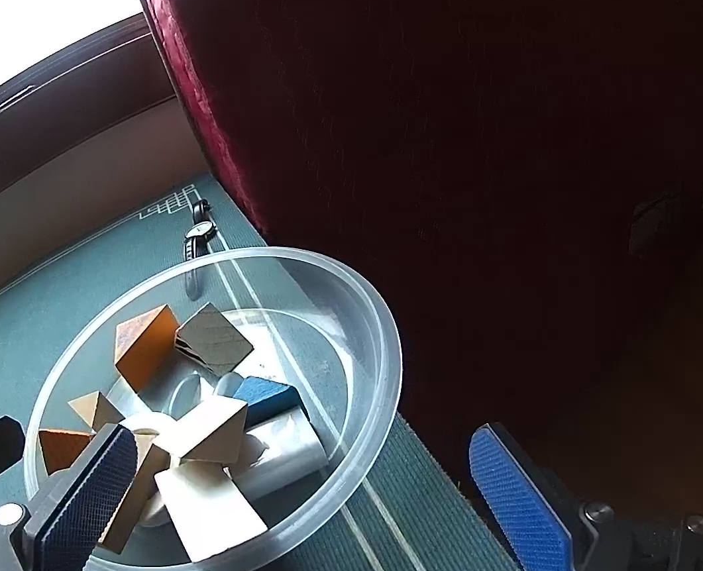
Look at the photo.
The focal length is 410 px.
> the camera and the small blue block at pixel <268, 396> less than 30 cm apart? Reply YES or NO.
YES
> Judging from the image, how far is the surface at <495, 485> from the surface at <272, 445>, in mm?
106 mm
